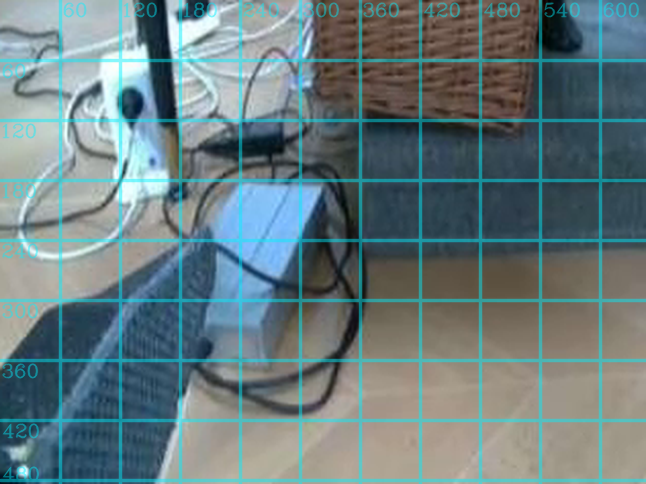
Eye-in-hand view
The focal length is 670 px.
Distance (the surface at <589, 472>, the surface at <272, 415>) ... 33.7 centimeters.
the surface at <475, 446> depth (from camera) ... 66.2 centimeters.
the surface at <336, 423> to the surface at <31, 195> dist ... 67.5 centimeters.
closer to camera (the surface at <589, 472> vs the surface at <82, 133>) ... The surface at <589, 472>.
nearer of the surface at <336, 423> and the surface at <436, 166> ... The surface at <336, 423>.
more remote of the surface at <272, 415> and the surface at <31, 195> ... The surface at <31, 195>.
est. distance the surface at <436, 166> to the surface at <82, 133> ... 74.9 centimeters.
